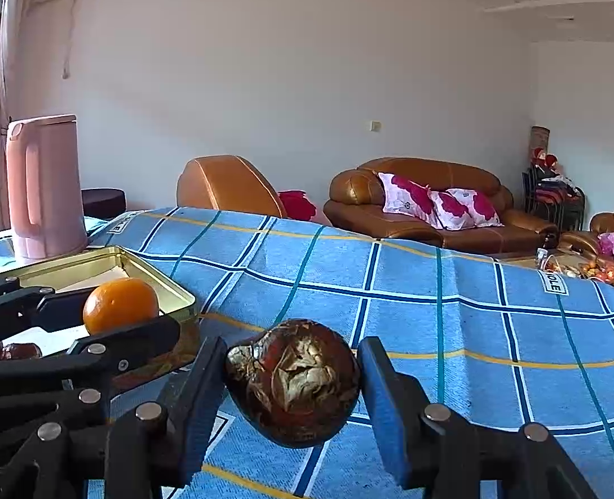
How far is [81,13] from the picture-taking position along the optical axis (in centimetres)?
168.0

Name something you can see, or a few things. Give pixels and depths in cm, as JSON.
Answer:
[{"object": "pink kettle", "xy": [42, 185], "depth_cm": 38.8}, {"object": "tray", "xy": [167, 289], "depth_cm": 31.1}]

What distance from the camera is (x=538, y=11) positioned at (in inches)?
96.55

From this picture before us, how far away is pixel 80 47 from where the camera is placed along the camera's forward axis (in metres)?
1.783

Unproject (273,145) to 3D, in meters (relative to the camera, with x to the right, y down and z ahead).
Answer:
(-0.251, -0.805, 2.585)

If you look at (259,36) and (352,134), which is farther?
(352,134)

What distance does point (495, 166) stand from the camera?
11.344 feet

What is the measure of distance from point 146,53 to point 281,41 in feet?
3.340

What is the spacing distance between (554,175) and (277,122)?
3.033 metres

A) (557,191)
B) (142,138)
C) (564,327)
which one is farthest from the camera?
(557,191)

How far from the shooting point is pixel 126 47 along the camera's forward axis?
1.930 m

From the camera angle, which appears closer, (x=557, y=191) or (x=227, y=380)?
(x=227, y=380)

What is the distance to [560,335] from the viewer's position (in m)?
0.284

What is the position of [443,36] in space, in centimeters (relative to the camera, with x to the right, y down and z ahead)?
(138.4, -211.3, 279.1)

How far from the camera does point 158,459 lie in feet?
0.193

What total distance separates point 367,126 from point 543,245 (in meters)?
1.952

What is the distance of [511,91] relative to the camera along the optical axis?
3.286 meters

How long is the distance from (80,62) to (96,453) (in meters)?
2.744
